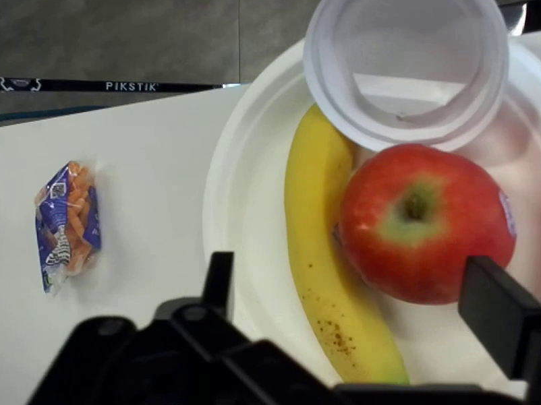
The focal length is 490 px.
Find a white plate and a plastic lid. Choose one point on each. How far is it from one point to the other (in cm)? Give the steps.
White plate: at (539, 151), depth ≈ 21.3 cm
Plastic lid: at (407, 42), depth ≈ 23.6 cm
Gap in the image plane ≈ 7.5 cm
Depth gap = 23.6 − 21.3 = 2.3 cm
Straight-line distance = √(gap in the image plane² + depth gap²) = √(7.5² + 2.3²) = 7.8 cm
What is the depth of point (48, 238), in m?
0.43
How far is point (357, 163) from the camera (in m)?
0.27
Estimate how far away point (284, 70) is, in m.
0.30
